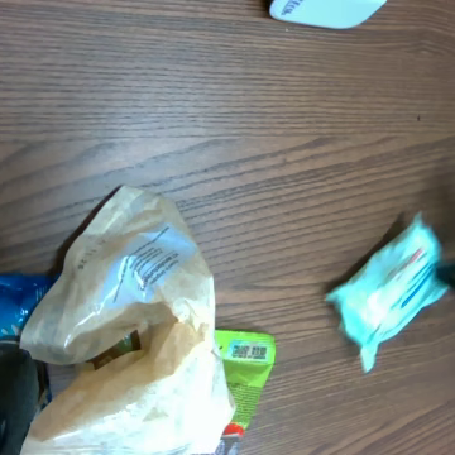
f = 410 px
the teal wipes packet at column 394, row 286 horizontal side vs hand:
Right.
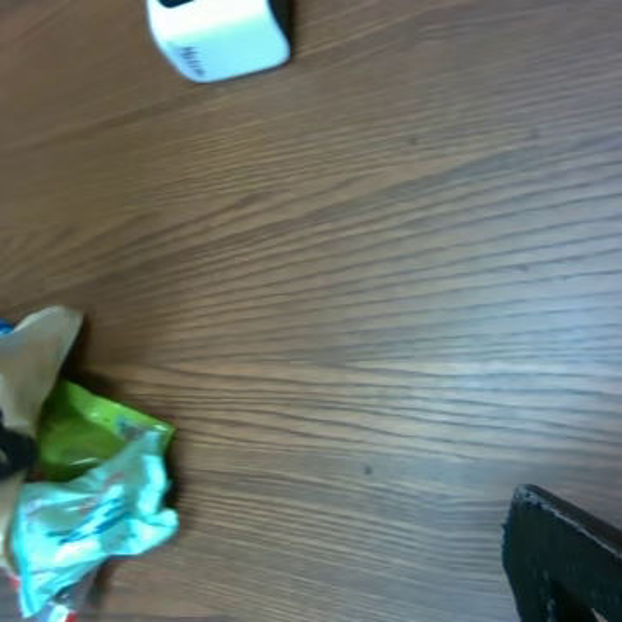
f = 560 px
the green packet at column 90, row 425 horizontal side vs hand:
Left.
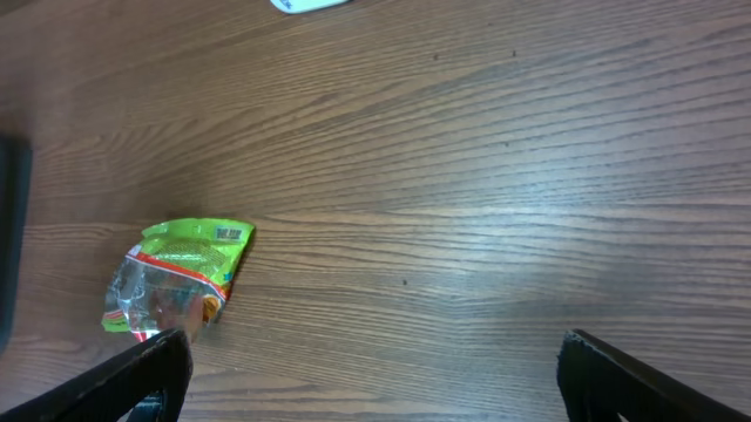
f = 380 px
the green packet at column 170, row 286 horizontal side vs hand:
Left.
